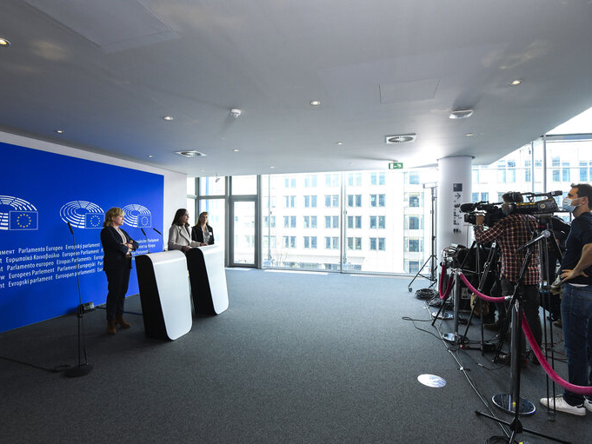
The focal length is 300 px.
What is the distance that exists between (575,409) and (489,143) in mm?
4094

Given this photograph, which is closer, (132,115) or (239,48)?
(239,48)

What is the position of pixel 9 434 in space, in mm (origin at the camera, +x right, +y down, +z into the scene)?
(-1951, 1447, 2005)

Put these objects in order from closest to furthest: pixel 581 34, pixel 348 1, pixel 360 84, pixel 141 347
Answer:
pixel 348 1
pixel 581 34
pixel 360 84
pixel 141 347

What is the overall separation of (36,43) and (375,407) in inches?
146

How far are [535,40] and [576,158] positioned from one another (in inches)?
188

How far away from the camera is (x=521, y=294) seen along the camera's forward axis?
1937 millimetres

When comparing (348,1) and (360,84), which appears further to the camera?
(360,84)

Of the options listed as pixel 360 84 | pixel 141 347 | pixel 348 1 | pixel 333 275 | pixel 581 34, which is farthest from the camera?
pixel 333 275

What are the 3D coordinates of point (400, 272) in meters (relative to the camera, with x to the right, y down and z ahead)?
(2.80, 1.36, 8.20)

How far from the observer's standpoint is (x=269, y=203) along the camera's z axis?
938 centimetres

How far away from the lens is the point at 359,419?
2.21 meters

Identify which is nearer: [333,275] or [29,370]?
[29,370]

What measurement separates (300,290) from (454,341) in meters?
3.35

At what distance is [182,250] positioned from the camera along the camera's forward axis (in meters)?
4.44

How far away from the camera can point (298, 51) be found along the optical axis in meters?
2.33

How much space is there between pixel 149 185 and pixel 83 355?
163 inches

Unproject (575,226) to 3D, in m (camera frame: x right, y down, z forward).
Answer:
(2.12, 0.03, 2.35)

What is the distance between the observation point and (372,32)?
81.9 inches

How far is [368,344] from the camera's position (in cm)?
359

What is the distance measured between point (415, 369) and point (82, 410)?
2.88 m

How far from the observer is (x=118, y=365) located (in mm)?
3013

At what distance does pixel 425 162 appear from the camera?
273 inches
